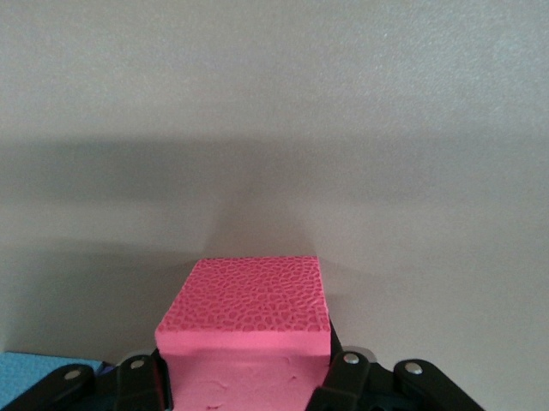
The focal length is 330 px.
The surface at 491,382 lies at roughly 7.0 in from the camera.
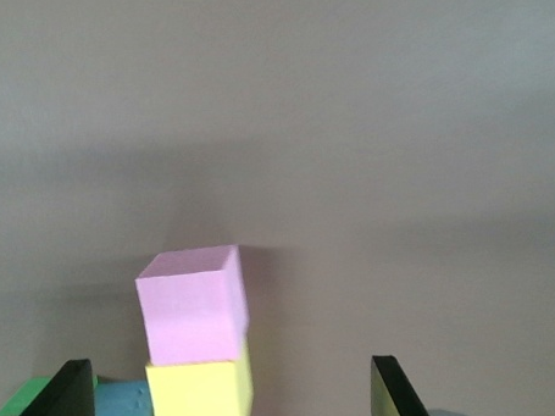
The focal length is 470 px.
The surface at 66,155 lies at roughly 14.1 in from the camera.
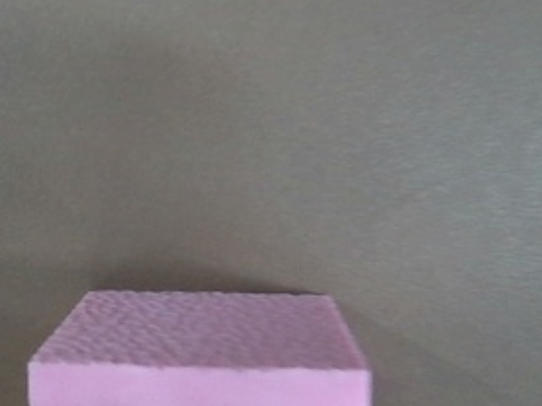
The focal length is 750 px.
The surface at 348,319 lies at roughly 7.3 in from the camera.
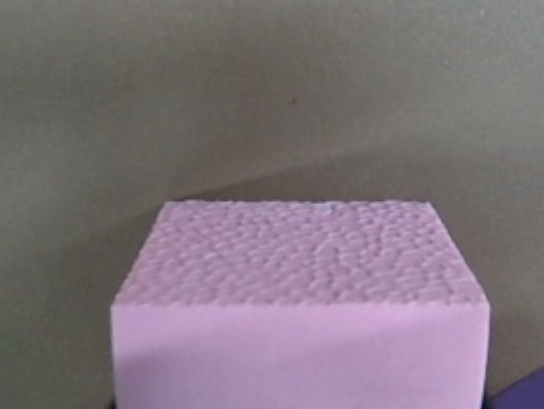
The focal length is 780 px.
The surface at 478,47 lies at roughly 6.6 in from the camera.
